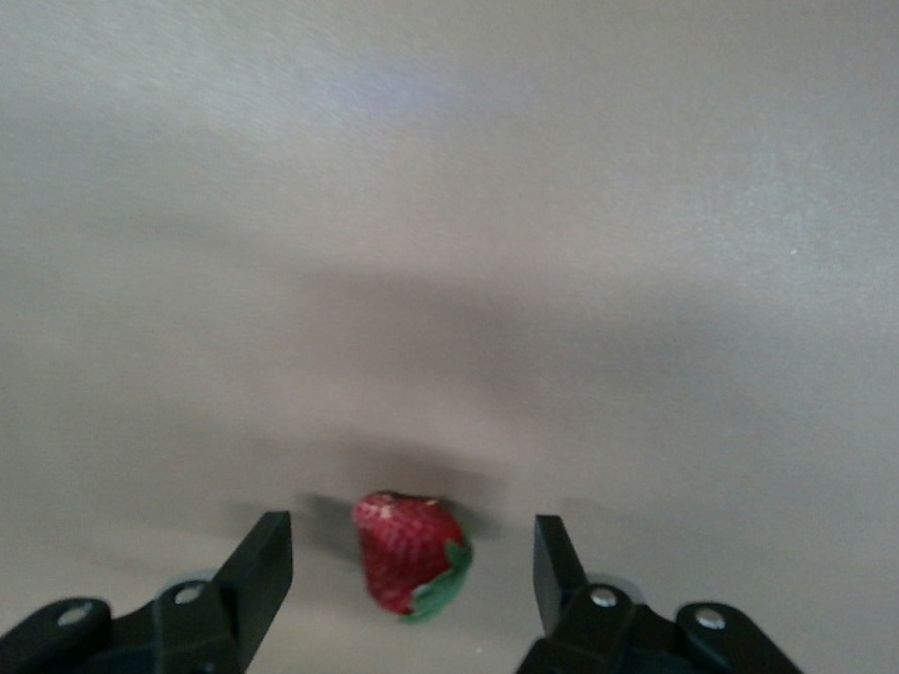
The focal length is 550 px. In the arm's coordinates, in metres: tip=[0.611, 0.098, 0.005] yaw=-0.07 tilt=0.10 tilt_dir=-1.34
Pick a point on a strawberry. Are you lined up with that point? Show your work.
Strawberry: pixel (416, 548)
Where the gripper would land: (417, 536)
Error right in the image ≈ 0.001 m
Error up in the image ≈ 0.005 m, ignoring height (the point only appears below the landing spot because of the viewpoint)
Image right, in the arm's axes = (cos(yaw), sin(yaw)) = (cos(-0.07), sin(-0.07)) = (0.998, -0.070)
Image up, in the arm's axes = (-sin(yaw), cos(yaw)) = (0.070, 0.998)
Move = error right × image right + error up × image up = 0.001 × (0.998, -0.070) + 0.005 × (0.070, 0.998) = (0.001, 0.005) m
Target = tip + move = (0.611, 0.098) + (0.001, 0.005) = (0.612, 0.103) m
Length of the move = √(0.001² + 0.005²) = 0.005 m
Lined up (within 0.02 m)? 0.005 < 0.02, so yes
